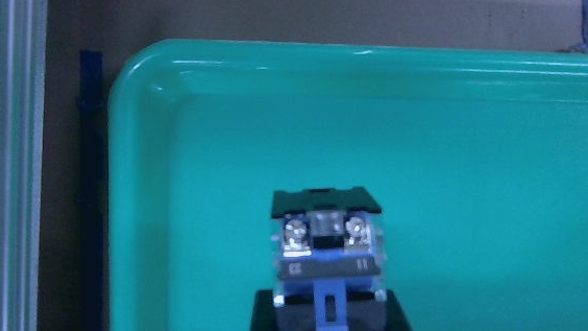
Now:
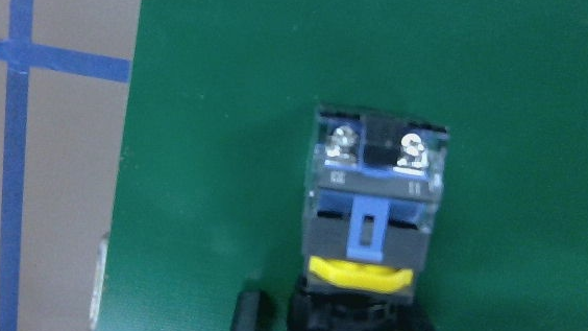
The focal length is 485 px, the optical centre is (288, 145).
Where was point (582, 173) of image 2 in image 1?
out of view
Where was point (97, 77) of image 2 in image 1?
out of view
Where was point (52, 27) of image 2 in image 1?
out of view
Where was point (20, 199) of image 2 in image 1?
out of view
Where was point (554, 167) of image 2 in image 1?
out of view
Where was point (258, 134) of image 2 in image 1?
out of view
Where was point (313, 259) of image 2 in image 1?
moved
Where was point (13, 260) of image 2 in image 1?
out of view
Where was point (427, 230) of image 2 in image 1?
moved
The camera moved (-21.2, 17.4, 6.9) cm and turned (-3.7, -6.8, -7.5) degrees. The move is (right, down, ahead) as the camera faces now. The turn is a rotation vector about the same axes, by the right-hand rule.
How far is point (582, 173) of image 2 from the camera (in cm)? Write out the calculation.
Same point in image 1: out of view, so can't triangulate
Depth ≈ 13.5 cm
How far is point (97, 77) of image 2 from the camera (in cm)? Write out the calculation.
Same point in image 1: out of view, so can't triangulate
Depth ≈ 21.1 cm
